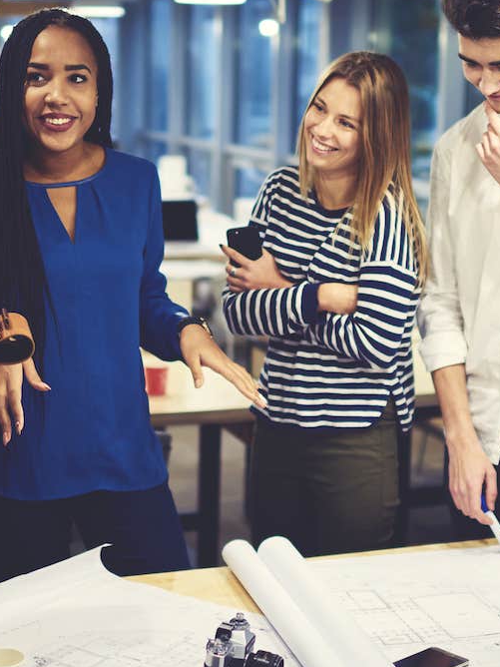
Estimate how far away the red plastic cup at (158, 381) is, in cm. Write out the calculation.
Edge pixels: (156, 366), (156, 397)
Physical size ≈ 9.8 cm
Size in pixels = 397 - 366 = 31 px
Focal length ≈ 1090 px
Distance = focal length × physical size / size in pixels = 1090 × 9.8 / 31 = 344.6 cm
